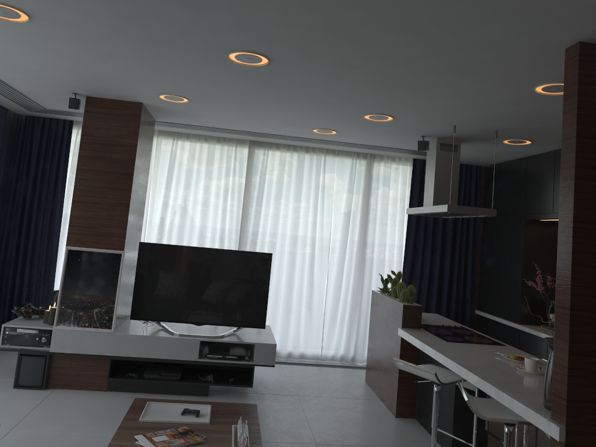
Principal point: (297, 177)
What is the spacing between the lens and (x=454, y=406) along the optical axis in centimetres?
376

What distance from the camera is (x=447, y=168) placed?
501 cm

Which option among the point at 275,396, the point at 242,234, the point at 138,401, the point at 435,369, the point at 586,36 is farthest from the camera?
the point at 242,234

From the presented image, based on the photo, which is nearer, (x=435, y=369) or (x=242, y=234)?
(x=435, y=369)

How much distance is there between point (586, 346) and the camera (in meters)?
2.34

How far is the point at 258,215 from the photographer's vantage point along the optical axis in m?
6.14

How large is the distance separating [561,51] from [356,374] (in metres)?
4.25

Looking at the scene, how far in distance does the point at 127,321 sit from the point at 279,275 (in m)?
1.87

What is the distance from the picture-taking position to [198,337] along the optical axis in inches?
179

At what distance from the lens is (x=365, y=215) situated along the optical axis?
633cm

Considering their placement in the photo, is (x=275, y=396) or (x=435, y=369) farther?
(x=275, y=396)

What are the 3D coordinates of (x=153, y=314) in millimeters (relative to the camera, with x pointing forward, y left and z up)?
(4680, 1311, -1241)

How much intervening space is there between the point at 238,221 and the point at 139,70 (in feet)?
9.36

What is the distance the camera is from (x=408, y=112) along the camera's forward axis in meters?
4.16

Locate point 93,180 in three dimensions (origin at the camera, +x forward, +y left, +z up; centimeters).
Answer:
(457, 182, -3)

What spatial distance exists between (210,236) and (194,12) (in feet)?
13.0

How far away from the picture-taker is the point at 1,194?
5777 mm

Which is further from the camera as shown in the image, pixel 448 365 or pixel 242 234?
pixel 242 234

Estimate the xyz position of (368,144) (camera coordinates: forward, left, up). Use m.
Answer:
(5.76, -0.79, 0.37)

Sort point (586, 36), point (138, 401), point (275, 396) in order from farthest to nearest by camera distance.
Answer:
point (275, 396)
point (138, 401)
point (586, 36)

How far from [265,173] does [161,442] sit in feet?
12.5

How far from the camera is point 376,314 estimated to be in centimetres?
531

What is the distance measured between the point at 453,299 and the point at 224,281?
306cm
